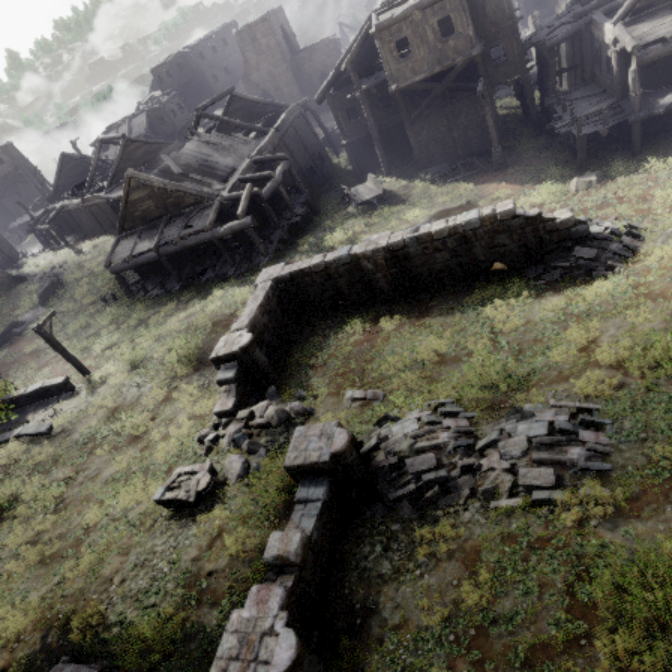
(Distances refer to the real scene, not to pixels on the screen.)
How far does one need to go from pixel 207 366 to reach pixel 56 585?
9765 mm

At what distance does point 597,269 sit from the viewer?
16059 mm

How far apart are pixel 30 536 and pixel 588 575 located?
652 inches

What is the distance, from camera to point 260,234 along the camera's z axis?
30.8m

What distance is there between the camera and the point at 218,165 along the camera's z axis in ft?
105

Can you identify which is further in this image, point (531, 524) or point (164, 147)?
point (164, 147)

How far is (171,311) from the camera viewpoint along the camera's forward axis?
2866 centimetres

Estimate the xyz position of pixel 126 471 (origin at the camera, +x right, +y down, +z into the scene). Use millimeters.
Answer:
(-7274, 4820, 17019)

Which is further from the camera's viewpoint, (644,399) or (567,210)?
(567,210)

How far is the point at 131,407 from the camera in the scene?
20.2 meters

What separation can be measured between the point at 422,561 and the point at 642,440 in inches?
210

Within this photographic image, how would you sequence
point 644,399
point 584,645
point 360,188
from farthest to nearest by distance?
1. point 360,188
2. point 644,399
3. point 584,645

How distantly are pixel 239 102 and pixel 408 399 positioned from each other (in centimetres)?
3445

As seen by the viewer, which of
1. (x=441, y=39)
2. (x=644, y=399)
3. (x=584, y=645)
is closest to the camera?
(x=584, y=645)

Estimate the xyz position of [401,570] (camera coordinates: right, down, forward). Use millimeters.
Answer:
(1431, 5093, 9944)

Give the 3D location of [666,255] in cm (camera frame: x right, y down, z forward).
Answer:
(1035, -247, 1455)

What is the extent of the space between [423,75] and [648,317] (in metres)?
20.2

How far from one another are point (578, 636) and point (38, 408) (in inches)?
952

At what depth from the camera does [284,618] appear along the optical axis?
8.44m

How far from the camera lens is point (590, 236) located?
1678 cm

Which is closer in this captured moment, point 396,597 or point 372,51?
point 396,597

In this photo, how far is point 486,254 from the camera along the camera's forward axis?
59.4 feet

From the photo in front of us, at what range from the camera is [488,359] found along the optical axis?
13.8 m
